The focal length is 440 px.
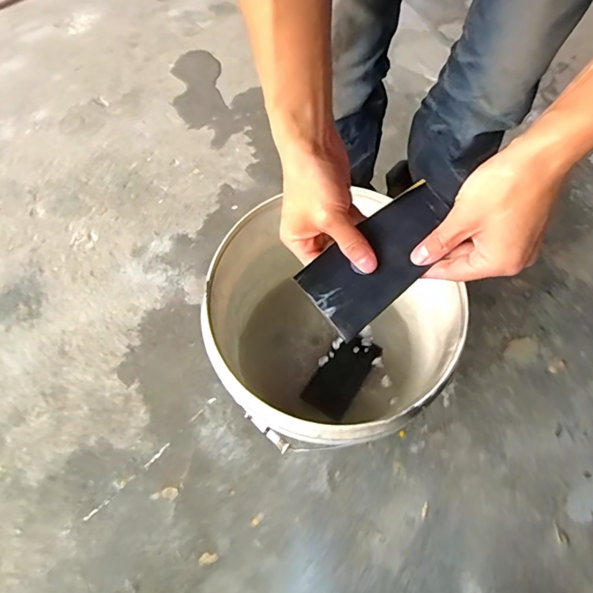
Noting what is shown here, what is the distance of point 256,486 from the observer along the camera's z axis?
764mm

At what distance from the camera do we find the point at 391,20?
20.64 inches

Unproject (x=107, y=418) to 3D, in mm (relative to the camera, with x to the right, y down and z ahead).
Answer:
(-350, 226, 819)

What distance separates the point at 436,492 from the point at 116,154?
99.9cm

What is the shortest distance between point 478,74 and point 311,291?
0.38 meters

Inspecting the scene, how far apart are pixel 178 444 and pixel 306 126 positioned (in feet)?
2.10

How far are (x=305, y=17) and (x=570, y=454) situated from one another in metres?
0.86

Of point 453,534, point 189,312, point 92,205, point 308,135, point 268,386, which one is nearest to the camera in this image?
point 308,135

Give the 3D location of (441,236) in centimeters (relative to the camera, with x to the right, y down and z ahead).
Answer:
(11.3, -4.7, 34.6)

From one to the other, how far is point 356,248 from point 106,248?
2.452 feet

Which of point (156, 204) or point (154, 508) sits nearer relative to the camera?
point (154, 508)

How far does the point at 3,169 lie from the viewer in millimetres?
1034

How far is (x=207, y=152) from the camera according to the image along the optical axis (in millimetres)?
1065

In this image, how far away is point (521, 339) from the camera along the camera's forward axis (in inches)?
35.47

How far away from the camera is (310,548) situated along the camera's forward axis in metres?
0.73

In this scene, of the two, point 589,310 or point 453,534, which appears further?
point 589,310

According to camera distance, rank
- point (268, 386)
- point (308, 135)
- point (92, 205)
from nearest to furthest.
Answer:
point (308, 135) < point (268, 386) < point (92, 205)

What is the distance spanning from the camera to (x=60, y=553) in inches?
28.34

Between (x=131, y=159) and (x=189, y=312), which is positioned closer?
(x=189, y=312)

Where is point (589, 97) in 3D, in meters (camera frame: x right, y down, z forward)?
(0.175, -0.119, 0.265)

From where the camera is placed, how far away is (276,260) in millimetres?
687

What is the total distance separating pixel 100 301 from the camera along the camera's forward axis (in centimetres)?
90.5

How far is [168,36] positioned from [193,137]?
372mm
